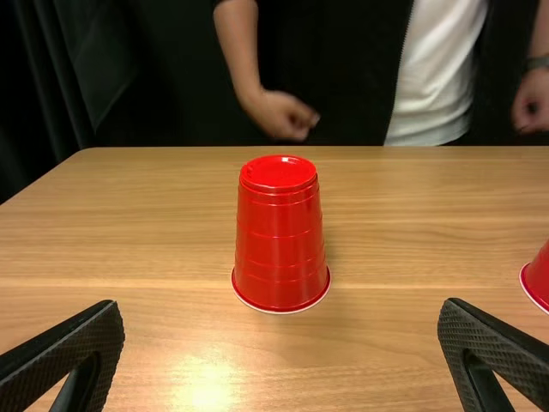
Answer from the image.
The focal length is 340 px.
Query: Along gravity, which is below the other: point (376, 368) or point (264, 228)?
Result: point (376, 368)
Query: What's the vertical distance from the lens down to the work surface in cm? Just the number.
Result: 22.8
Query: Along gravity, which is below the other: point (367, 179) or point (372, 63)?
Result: point (367, 179)
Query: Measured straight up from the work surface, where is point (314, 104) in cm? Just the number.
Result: 6.0
